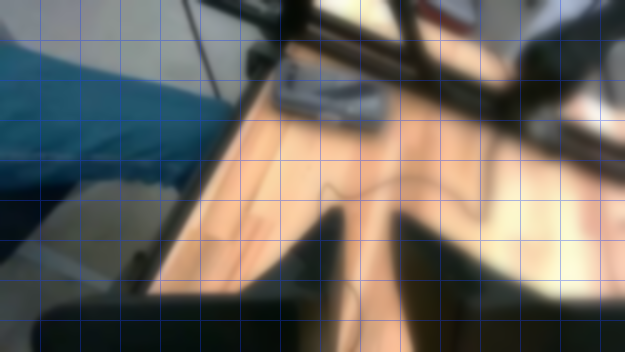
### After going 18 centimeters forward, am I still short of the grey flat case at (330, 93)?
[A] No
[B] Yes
[B] Yes

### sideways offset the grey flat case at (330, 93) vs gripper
Left: 2.0 centimeters.

